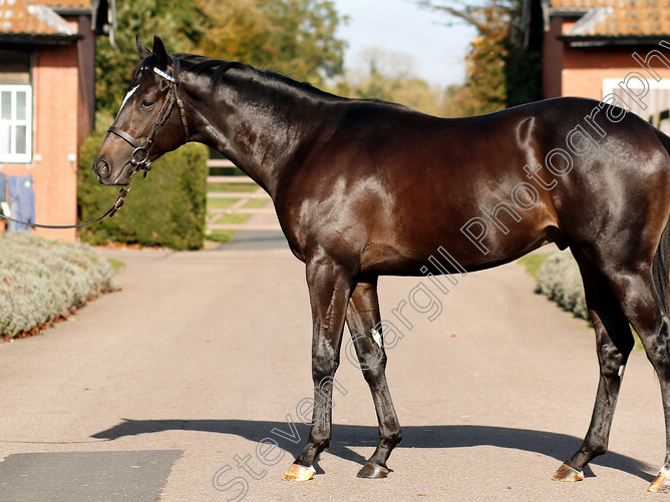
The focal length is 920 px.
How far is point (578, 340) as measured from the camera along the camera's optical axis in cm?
1060

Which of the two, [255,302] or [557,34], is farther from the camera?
[557,34]

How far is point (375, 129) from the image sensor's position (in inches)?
217

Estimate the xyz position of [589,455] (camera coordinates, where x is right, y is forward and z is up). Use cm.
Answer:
(147, 525, -118)

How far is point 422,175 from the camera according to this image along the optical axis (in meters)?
5.28

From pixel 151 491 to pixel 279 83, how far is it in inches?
100

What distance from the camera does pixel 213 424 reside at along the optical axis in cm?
664

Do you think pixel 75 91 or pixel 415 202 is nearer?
pixel 415 202

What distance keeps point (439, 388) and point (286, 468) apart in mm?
2754

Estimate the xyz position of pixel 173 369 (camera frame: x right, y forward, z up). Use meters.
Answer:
(-1.55, 8.82, -1.13)

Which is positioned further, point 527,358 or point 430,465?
point 527,358

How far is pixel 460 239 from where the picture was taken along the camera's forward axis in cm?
523

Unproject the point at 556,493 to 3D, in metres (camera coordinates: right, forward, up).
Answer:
(1.19, 4.91, -1.31)

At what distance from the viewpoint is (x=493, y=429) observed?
21.3 feet

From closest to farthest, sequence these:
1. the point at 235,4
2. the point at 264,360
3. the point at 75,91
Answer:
the point at 264,360 < the point at 75,91 < the point at 235,4

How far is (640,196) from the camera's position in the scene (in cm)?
505

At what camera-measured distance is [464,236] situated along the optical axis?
17.1ft

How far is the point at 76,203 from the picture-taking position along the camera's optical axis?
2226cm

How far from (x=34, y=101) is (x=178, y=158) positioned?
4.02 metres

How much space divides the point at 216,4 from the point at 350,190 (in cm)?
5205

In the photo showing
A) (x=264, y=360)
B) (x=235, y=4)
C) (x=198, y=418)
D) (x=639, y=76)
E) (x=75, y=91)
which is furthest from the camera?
(x=235, y=4)

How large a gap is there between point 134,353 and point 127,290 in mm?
5197

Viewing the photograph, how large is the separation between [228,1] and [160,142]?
172ft
